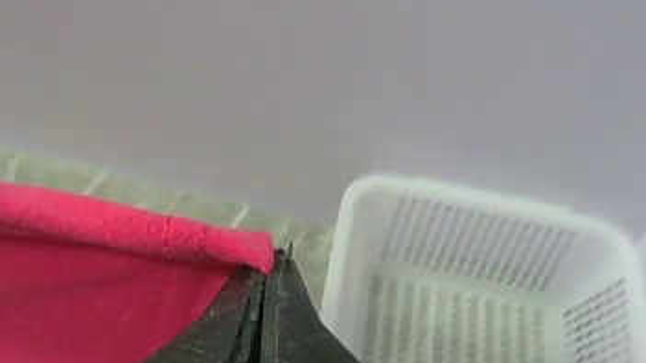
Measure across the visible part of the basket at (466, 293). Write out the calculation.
True size ~ 27.0 cm
Opposite edges: (326, 285), (643, 291)
Apparent size = sqrt((643 - 326)**2 + (291 - 285)**2) = 317 px
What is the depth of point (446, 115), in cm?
58.2
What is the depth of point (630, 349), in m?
0.582
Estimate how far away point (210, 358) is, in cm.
9.2
